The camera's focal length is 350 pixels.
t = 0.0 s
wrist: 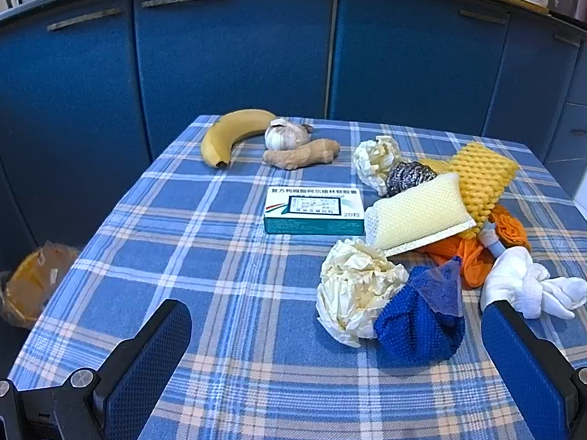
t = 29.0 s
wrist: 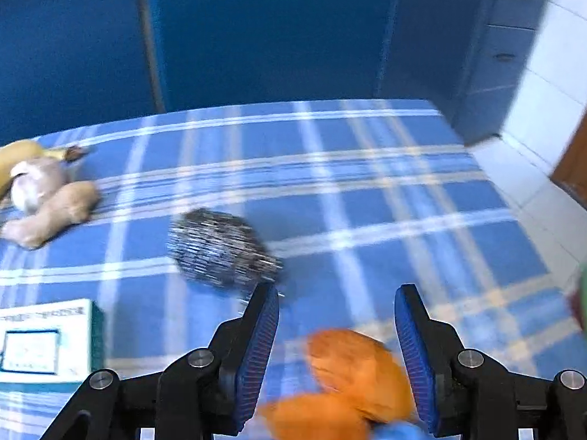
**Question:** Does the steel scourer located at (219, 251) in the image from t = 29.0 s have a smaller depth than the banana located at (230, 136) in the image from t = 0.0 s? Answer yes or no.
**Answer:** Yes.

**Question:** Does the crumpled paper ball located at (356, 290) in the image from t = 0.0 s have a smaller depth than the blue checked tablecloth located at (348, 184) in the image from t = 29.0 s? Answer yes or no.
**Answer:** Yes.

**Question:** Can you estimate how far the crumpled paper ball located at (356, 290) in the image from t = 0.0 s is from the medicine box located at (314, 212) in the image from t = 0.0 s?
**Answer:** 11.3 cm.

